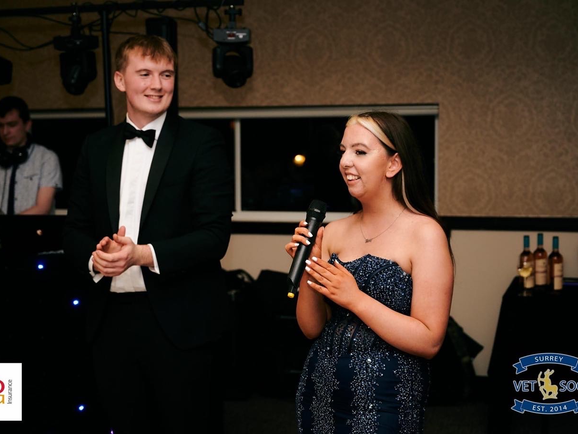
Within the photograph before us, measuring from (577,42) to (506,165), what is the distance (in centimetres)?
88

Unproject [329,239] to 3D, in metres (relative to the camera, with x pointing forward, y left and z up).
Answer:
(1.76, -0.11, -0.06)

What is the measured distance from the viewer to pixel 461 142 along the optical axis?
4191 mm

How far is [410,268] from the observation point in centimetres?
158

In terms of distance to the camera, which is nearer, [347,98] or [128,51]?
[128,51]

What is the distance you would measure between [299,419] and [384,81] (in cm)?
303

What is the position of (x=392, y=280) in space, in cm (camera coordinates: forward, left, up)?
(157, -26, -16)

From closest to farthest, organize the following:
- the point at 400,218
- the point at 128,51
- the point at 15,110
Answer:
the point at 400,218 < the point at 128,51 < the point at 15,110

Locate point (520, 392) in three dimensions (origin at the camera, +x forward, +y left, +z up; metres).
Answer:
(3.29, -1.20, -0.92)

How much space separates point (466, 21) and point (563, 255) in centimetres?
164

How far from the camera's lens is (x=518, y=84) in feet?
13.4

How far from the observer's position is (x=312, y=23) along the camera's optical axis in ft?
14.3

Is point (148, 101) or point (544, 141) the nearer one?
point (148, 101)

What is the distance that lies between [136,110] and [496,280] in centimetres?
292

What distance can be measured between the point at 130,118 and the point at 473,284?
285 cm

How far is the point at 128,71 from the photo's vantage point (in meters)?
2.01

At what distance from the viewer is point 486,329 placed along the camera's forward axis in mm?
4225

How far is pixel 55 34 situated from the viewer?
15.3 feet

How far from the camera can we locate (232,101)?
177 inches

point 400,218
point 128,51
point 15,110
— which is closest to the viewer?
point 400,218

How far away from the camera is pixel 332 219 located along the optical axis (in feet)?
15.1

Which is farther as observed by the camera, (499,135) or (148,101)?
(499,135)

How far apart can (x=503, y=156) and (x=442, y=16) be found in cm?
101
